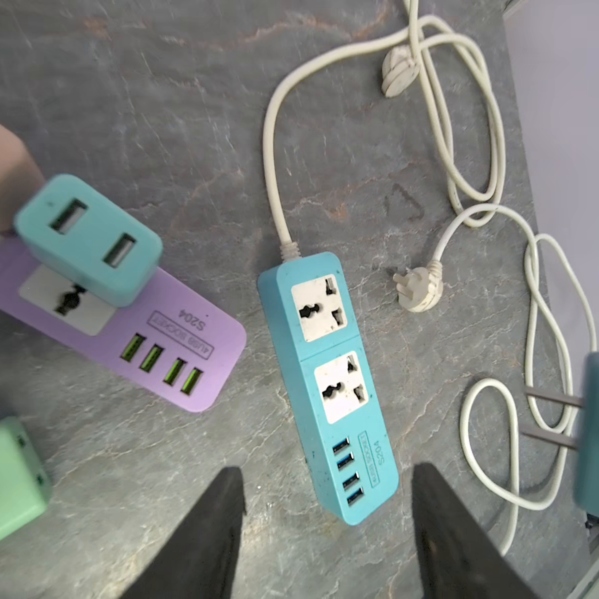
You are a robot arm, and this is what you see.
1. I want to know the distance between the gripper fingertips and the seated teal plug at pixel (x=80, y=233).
~4.3 in
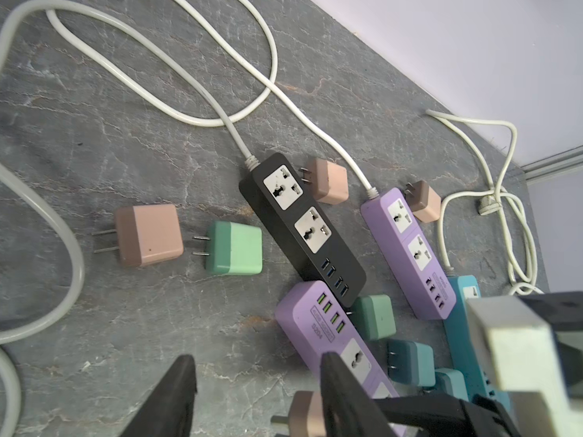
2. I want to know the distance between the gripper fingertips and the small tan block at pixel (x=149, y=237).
~5.4 in
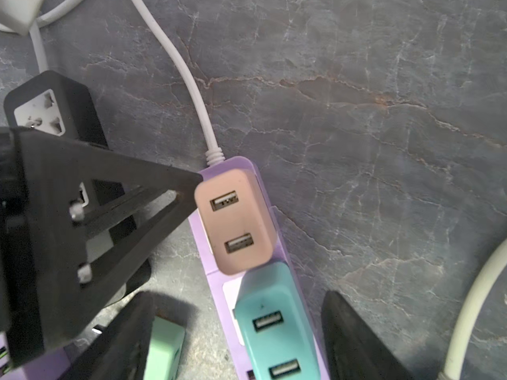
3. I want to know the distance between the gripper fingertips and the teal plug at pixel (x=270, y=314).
~1.1 in
